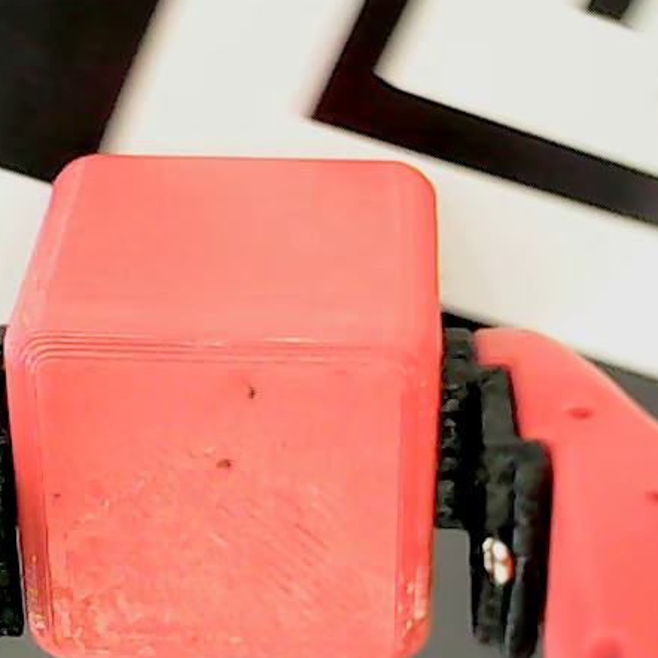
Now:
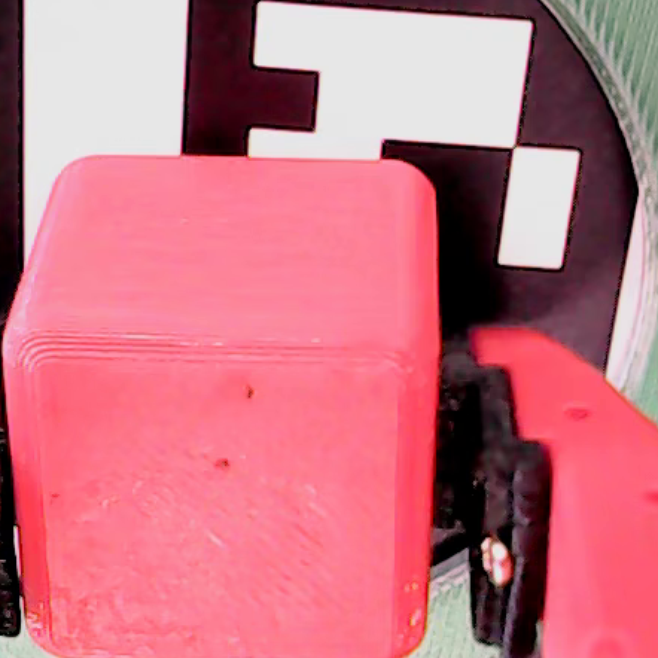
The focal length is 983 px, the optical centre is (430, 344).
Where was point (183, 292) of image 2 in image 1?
moved
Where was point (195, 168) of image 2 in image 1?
moved
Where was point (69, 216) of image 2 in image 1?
moved
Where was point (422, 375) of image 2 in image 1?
moved
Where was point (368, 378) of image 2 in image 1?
moved
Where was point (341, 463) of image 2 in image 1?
moved
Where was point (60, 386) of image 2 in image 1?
moved
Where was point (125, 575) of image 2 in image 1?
moved
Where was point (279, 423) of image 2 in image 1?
moved
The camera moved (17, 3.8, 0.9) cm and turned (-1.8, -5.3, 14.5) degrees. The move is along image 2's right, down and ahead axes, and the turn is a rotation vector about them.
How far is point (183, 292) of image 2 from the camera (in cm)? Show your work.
In image 1: it moved, so can't triangulate
Depth ≈ 10.8 cm
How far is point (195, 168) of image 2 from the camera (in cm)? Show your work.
In image 1: it moved, so can't triangulate
Depth ≈ 12.7 cm
